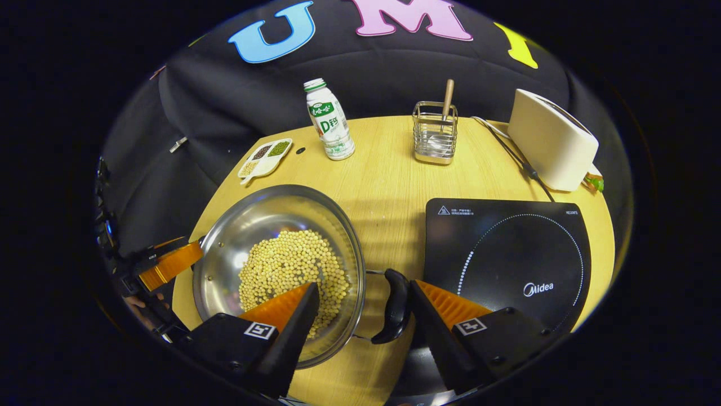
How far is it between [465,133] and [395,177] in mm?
250

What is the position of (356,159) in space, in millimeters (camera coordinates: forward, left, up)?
(364, 9, 114)

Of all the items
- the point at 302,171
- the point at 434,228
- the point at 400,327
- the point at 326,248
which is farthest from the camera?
the point at 302,171

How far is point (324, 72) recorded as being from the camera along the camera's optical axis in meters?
0.432

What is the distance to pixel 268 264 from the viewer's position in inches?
8.95

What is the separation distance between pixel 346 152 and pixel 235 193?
0.328 metres

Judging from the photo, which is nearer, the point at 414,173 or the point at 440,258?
the point at 440,258

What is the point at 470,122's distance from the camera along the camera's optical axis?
0.386 metres

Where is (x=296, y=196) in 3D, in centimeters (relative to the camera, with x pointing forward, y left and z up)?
(22.8, 8.5, 1.6)

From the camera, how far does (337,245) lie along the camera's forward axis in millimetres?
220

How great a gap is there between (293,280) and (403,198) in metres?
0.209

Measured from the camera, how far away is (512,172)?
25.6cm

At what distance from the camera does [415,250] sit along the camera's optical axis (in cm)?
22.0

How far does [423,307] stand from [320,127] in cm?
34.6

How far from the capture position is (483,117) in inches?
19.18

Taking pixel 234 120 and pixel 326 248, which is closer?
pixel 326 248

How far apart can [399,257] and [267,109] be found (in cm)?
68.7

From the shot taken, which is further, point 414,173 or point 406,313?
point 414,173

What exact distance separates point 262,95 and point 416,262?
2.355 feet

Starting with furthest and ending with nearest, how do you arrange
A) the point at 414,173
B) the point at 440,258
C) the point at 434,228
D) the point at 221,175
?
1. the point at 221,175
2. the point at 414,173
3. the point at 434,228
4. the point at 440,258

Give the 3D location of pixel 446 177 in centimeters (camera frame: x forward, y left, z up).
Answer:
(28.2, -14.7, 5.8)

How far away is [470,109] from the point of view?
0.478m

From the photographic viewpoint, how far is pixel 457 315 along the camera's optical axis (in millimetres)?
77
